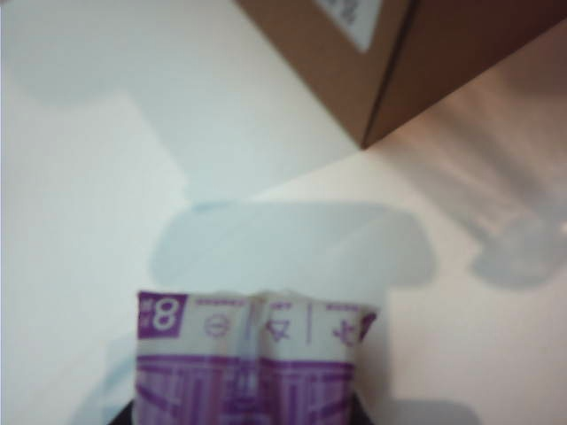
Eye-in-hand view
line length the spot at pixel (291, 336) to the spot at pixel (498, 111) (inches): 4.5
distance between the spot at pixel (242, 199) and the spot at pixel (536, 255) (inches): 3.6
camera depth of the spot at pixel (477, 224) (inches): 4.9
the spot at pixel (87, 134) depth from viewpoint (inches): 5.3
